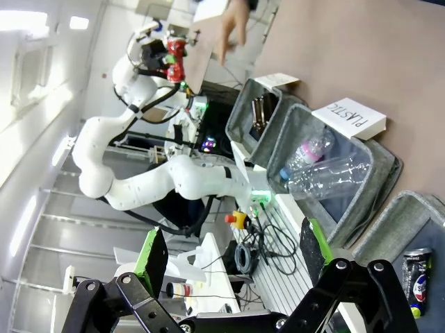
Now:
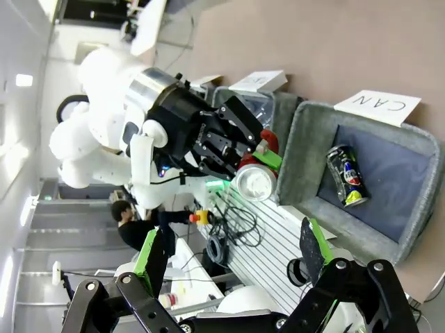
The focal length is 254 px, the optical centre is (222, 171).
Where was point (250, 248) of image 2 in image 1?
[281, 274]
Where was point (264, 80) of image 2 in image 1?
[360, 123]
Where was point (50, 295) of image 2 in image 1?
[66, 241]
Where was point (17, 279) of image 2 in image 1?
[37, 220]
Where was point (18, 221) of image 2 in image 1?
[50, 161]
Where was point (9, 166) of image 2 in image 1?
[49, 108]
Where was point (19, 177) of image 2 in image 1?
[58, 118]
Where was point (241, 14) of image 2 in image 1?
[338, 14]
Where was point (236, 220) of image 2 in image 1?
[274, 239]
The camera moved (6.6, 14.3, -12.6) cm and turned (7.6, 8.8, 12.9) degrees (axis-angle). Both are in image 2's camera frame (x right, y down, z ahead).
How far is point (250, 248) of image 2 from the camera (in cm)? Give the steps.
Match in image 1: (281, 274)
Lens distortion: too large to triangulate
Estimated depth ≈ 97.2 cm
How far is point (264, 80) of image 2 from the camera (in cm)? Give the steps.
Match in image 1: (360, 123)
Lens distortion: too large to triangulate
Estimated depth ≈ 58.3 cm
